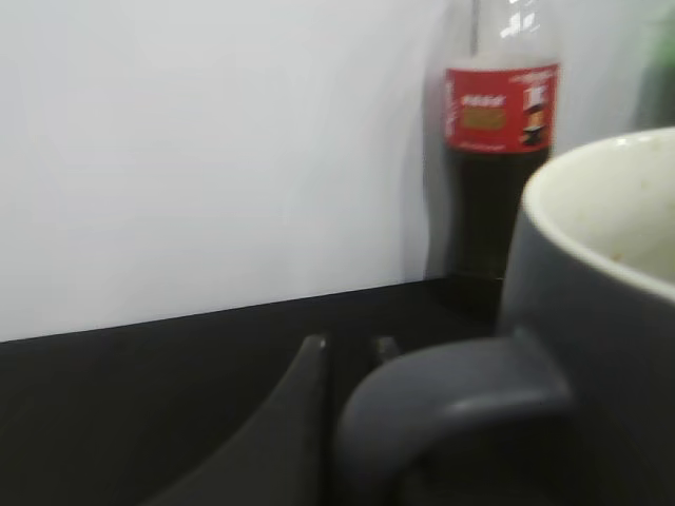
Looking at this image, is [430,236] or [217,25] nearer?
[217,25]

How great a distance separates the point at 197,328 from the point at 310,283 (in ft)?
0.255

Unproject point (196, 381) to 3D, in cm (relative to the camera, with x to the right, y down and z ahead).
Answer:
(-7.6, 7.8, 28.0)

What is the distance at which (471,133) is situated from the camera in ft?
0.905

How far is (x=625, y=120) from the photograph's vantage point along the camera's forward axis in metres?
0.348

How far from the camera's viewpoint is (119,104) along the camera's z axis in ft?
0.941

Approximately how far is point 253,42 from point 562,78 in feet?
0.630

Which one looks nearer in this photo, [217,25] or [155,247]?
[217,25]

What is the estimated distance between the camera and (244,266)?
336mm

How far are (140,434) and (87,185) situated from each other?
143 millimetres

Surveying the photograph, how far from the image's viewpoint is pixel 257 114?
301 millimetres

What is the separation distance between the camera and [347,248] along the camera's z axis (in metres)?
0.344

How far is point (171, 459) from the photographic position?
0.766 ft

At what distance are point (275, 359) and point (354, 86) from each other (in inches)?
6.46

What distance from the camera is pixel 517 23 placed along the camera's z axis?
0.265 meters

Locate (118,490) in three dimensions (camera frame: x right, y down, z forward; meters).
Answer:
(-0.092, 0.107, 0.220)

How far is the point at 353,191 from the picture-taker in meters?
0.330

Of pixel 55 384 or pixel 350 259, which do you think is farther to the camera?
pixel 350 259

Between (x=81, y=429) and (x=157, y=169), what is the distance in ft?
0.469

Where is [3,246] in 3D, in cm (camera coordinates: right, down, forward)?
(-19.4, 0.6, 30.5)

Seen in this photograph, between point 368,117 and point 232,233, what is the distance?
111 mm
